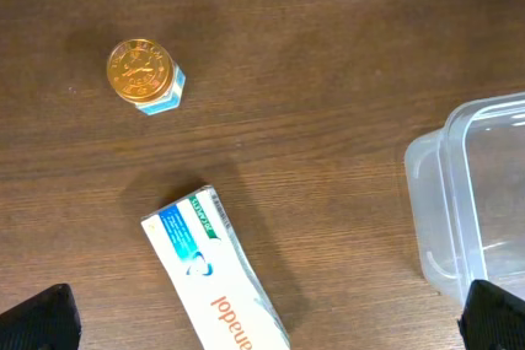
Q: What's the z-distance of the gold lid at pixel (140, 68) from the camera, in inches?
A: about 9.6 inches
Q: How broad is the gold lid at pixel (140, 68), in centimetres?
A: about 3.9 centimetres
